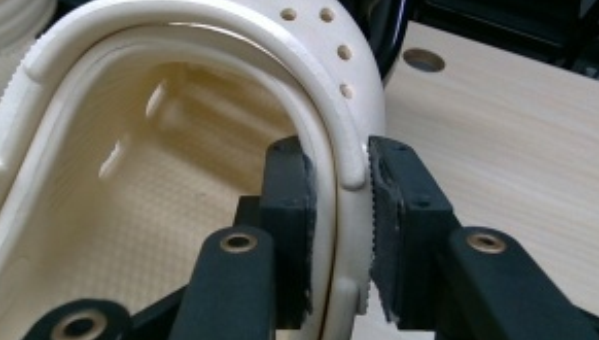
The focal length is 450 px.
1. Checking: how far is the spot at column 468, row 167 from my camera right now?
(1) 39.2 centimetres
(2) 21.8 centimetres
1
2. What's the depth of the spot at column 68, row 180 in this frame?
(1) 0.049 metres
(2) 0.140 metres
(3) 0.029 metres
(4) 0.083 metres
2
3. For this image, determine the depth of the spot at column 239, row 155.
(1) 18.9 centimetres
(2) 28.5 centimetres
1
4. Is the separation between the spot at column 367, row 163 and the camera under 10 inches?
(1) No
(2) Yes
2
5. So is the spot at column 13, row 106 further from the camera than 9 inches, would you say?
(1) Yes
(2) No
2
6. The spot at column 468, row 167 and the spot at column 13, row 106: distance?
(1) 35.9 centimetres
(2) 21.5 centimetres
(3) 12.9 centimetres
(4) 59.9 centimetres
1
